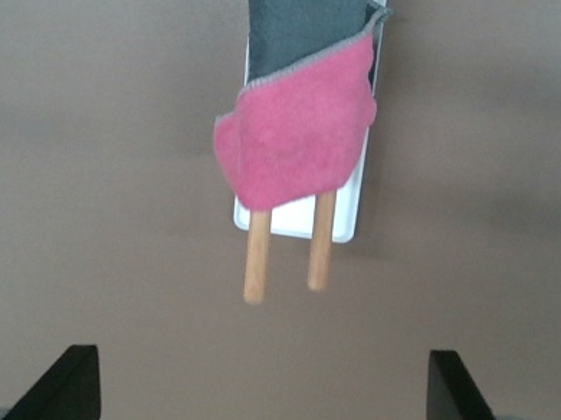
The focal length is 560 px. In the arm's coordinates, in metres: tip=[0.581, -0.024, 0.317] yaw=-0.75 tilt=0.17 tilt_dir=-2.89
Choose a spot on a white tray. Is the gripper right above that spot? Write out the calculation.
White tray: at (291, 220)
Spot straight below the gripper: (313, 192)
Error right in the picture ≈ -0.025 m
Error up in the picture ≈ -0.049 m
Picture right, in the arm's axes = (cos(yaw), sin(yaw)) = (cos(-0.75), sin(-0.75)) = (0.732, -0.682)
Picture up, in the arm's axes = (-sin(yaw), cos(yaw)) = (0.682, 0.732)
Move = error right × picture right + error up × picture up = -0.025 × (0.732, -0.682) + (-0.049) × (0.682, 0.732) = (-0.052, -0.019) m
Goal = tip + move = (0.581, -0.024) + (-0.052, -0.019) = (0.529, -0.043) m
Length of the move = √((-0.052)² + (-0.019)²) = 0.055 m
Lined up (within 0.02 m)? 0.055 ≥ 0.02, so no
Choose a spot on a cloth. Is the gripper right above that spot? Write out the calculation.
Cloth: at (288, 145)
Spot straight below the gripper: (313, 192)
Error right in the picture ≈ -0.014 m
Error up in the picture ≈ 0.033 m
Picture right, in the arm's axes = (cos(yaw), sin(yaw)) = (cos(-0.75), sin(-0.75)) = (0.732, -0.682)
Picture up, in the arm's axes = (-sin(yaw), cos(yaw)) = (0.682, 0.732)
Move = error right × picture right + error up × picture up = -0.014 × (0.732, -0.682) + 0.033 × (0.682, 0.732) = (0.012, 0.034) m
Goal = tip + move = (0.581, -0.024) + (0.012, 0.034) = (0.593, 0.010) m
Length of the move = √(0.012² + 0.034²) = 0.036 m
Lined up (within 0.02 m)? 0.036 ≥ 0.02, so no
